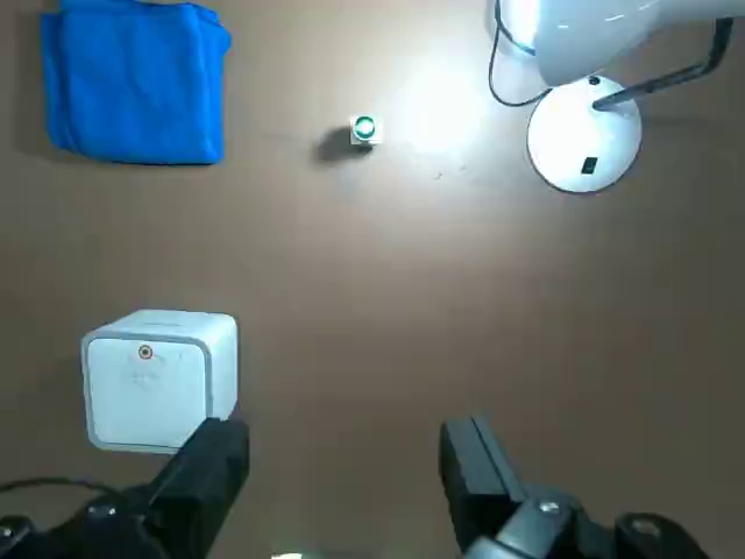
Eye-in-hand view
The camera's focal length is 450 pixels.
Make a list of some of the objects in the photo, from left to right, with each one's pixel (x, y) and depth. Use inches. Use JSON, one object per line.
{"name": "blue folded cloth", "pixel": [126, 80], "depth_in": 20.6}
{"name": "white plastic box", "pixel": [151, 377], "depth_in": 20.2}
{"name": "small green button cube", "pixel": [366, 131], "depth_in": 19.4}
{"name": "white desk lamp", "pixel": [584, 133], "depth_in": 21.7}

